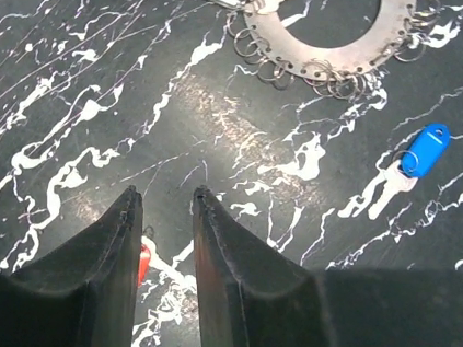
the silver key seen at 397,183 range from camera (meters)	0.347
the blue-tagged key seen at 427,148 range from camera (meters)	0.341
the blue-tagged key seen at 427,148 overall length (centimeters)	5.1
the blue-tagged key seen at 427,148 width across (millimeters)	23
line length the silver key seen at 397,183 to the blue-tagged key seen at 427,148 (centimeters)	3.6
